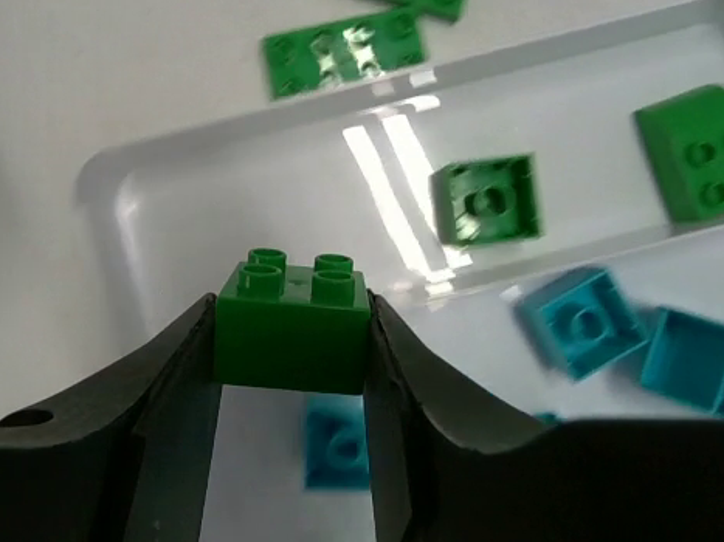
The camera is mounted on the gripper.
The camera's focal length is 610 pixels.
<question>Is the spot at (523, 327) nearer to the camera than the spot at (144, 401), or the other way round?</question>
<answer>spot at (144, 401)</answer>
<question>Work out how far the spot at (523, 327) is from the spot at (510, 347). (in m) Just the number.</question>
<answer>0.010</answer>
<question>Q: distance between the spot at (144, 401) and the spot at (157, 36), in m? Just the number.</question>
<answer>0.203</answer>
